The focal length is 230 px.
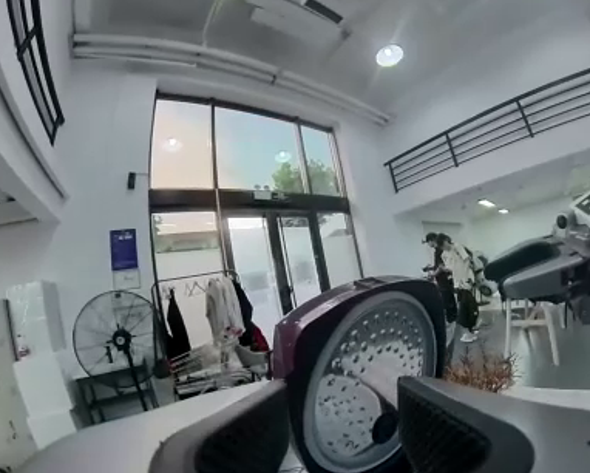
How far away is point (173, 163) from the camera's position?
3250 millimetres

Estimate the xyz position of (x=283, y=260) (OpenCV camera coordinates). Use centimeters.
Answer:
(-19.0, 38.0, 374.2)

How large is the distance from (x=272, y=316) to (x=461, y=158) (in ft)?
14.961

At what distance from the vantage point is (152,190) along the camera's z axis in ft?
9.711

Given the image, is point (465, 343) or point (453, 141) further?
point (453, 141)

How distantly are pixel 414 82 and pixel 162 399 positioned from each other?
7.196 m

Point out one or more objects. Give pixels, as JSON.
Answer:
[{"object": "lid", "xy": [356, 388]}, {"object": "dried plant", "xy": [479, 374]}]

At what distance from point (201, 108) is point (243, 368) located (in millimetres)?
3956

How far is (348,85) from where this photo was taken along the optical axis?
4.671 m

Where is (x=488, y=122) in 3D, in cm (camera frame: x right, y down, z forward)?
(345.9, -227.8, 325.7)

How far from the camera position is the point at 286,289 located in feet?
11.890

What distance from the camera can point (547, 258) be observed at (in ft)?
0.614

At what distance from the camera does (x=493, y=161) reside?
3269mm

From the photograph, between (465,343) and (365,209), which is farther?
(365,209)

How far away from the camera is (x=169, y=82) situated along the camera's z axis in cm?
327.5

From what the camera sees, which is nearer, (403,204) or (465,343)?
(465,343)

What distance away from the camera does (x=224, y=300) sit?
261.0cm

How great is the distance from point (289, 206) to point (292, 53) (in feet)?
9.576
